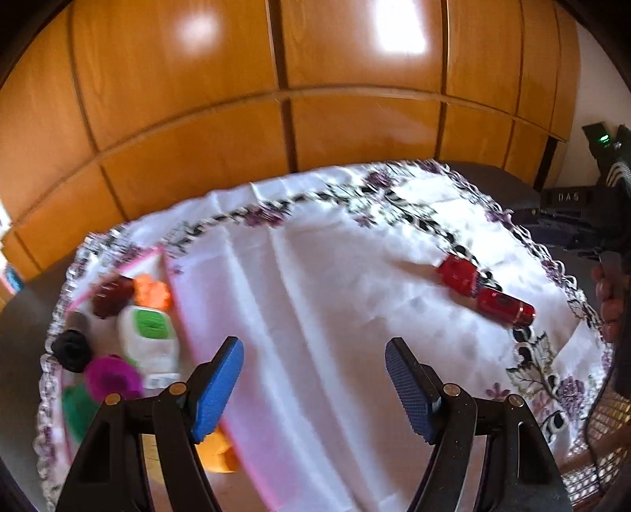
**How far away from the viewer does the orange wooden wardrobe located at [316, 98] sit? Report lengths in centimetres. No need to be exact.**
37 centimetres or so.

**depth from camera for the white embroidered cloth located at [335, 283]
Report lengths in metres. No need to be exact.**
Somewhere near 0.25 metres.

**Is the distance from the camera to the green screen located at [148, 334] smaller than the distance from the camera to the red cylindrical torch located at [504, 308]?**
yes

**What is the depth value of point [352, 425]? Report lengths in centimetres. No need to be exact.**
It's 15 centimetres away.

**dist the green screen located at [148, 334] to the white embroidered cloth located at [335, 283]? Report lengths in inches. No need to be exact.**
They're about 7 inches apart.

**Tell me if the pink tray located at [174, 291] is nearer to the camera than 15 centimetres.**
no

